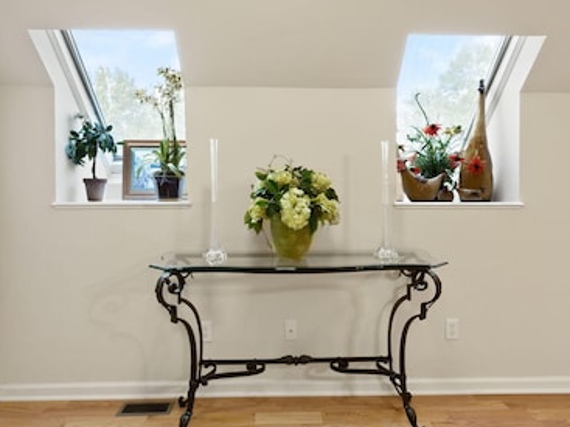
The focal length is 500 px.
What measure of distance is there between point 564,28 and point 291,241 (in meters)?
1.66

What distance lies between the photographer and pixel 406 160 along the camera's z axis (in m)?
2.83

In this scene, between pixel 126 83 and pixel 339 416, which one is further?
pixel 126 83

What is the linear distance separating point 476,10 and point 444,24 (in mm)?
148

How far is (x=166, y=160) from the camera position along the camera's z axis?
9.00 ft

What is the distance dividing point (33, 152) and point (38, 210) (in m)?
0.30

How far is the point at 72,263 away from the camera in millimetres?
2639

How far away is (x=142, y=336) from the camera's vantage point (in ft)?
8.76

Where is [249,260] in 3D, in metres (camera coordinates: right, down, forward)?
(-0.17, 0.22, 2.41)

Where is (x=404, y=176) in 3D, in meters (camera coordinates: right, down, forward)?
(0.66, -0.21, 2.76)

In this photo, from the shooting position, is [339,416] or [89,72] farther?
[89,72]

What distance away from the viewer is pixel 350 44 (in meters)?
2.43

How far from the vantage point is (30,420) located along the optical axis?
2.44m

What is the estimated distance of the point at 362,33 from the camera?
2.39m

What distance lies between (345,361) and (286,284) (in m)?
0.50

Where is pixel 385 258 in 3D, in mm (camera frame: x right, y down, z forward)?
(484, 213, 2400)

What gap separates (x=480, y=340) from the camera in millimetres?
2706

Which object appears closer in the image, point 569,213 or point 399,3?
point 399,3

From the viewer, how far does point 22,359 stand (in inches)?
105

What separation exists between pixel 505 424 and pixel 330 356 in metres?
0.88

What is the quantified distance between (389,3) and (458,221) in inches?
46.2
